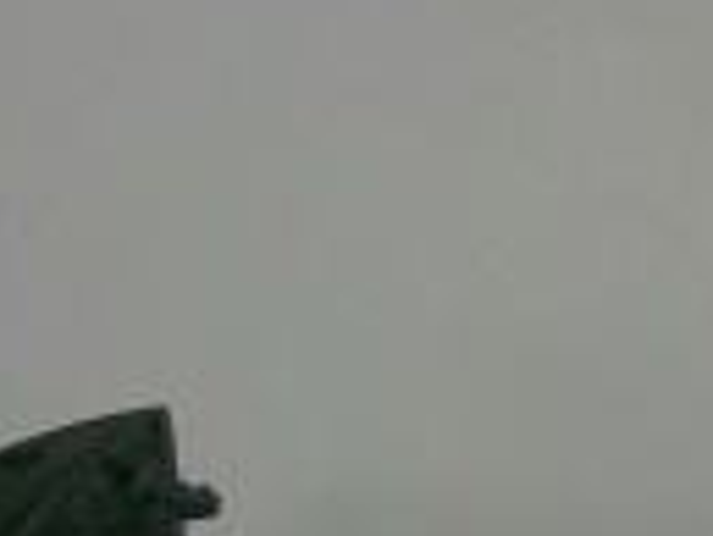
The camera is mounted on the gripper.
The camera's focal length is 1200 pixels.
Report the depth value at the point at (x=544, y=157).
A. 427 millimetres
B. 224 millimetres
B. 224 millimetres
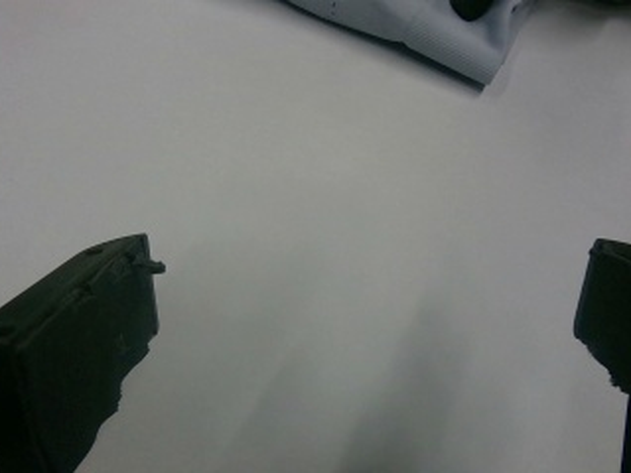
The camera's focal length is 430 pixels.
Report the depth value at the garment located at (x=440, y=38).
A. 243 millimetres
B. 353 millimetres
A. 243 millimetres
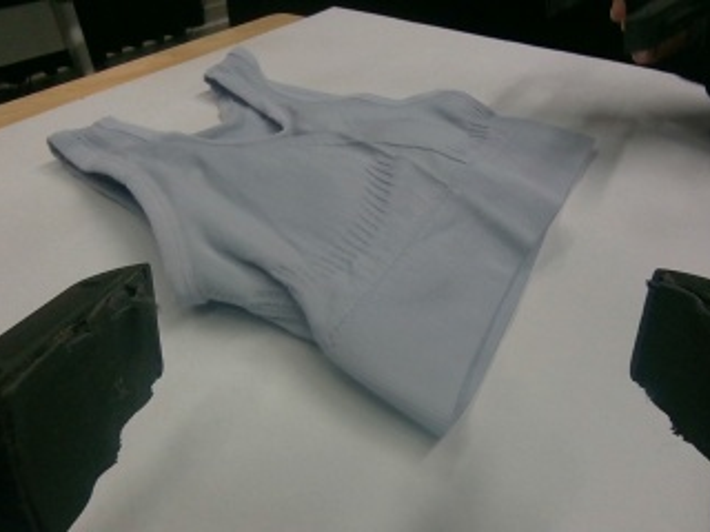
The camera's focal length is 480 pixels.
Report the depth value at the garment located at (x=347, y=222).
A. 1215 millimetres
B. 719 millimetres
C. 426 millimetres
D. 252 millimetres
D. 252 millimetres
